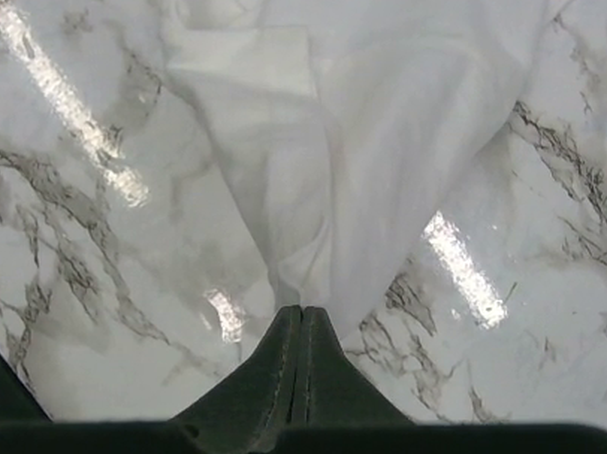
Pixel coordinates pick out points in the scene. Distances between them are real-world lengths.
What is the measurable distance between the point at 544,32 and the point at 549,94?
3.3 cm

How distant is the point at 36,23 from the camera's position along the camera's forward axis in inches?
12.34

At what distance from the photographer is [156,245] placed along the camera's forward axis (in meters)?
0.323

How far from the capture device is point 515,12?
0.927 feet

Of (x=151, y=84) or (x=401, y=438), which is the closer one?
(x=401, y=438)

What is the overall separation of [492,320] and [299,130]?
6.13 inches

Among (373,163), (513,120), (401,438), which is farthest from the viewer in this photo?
(513,120)

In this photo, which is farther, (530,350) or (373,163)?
(530,350)

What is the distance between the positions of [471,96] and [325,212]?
3.73 inches

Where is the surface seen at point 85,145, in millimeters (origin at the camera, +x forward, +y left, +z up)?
(319, 116, 43)

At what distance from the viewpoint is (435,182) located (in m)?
0.271

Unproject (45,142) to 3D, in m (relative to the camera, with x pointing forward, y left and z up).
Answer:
(0.319, 0.137, 0.045)

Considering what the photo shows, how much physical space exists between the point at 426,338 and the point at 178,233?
14.9cm

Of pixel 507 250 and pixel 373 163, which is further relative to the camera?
pixel 507 250

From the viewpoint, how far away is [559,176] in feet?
1.032

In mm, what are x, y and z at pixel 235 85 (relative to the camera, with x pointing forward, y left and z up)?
(270, 31, 64)

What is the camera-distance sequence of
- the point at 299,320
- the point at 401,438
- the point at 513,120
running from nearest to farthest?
the point at 401,438 → the point at 299,320 → the point at 513,120

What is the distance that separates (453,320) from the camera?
32.3 centimetres

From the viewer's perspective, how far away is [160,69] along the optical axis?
314mm

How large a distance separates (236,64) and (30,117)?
12.4 centimetres

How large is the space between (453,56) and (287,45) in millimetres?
78

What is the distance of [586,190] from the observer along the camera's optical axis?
315 mm

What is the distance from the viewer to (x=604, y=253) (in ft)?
1.043
